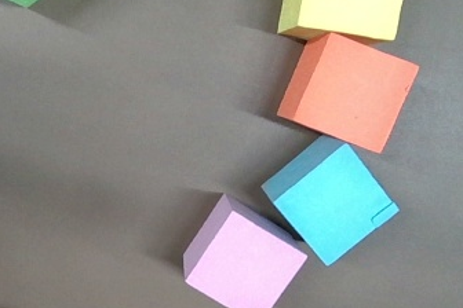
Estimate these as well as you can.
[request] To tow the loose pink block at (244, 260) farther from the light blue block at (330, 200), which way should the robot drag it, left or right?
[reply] left
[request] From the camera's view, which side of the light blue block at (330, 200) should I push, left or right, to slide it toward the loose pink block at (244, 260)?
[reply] right
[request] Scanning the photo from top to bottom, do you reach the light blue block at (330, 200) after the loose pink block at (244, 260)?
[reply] no
